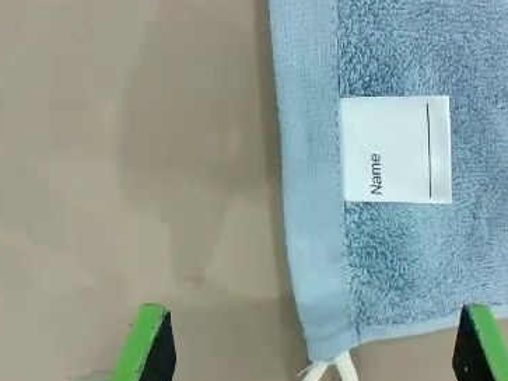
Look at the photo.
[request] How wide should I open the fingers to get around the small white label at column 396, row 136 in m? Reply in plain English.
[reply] A gripper closing on the small white label at column 396, row 136 needs an opening of about 0.032 m.
